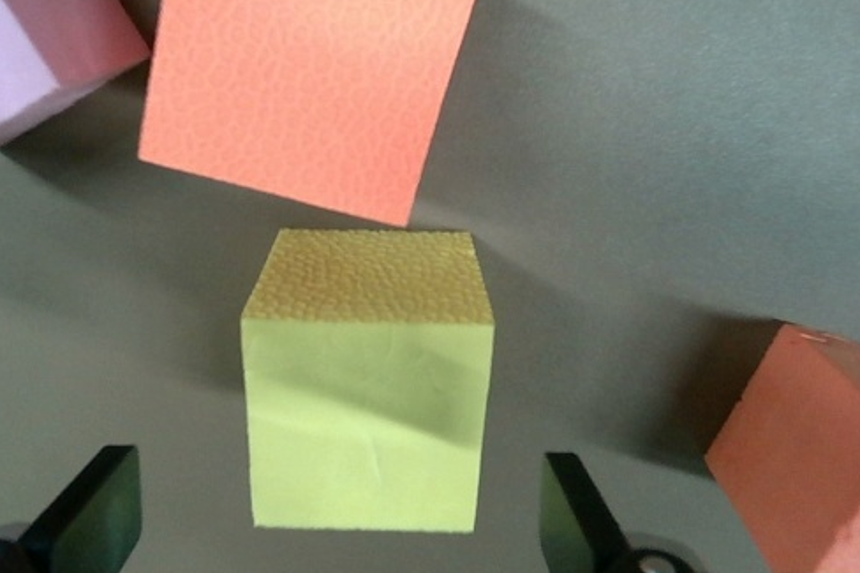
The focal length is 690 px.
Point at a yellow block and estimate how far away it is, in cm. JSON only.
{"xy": [369, 406], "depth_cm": 16.7}
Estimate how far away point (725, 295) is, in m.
0.221
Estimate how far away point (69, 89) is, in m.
0.151
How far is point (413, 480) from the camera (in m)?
0.174
